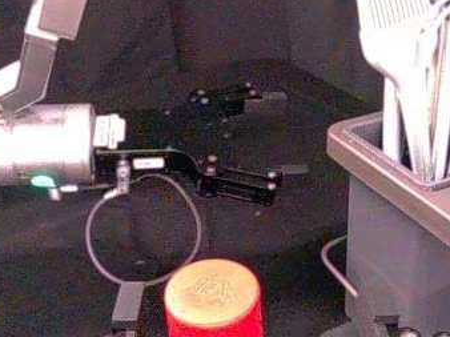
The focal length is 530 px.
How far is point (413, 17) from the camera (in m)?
0.234
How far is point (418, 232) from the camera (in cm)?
23.4
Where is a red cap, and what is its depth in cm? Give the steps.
Pixel: (212, 296)
Endpoints: (168, 323), (261, 316)
Apparent size = √((261 − 168)² + (323 − 316)²) = 93 px
Actual size ≈ 2.7 cm
Distance from the camera = focal length × actual size / apparent size = 530 × 2.7 / 93 = 15.4 cm
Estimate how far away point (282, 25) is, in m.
0.853
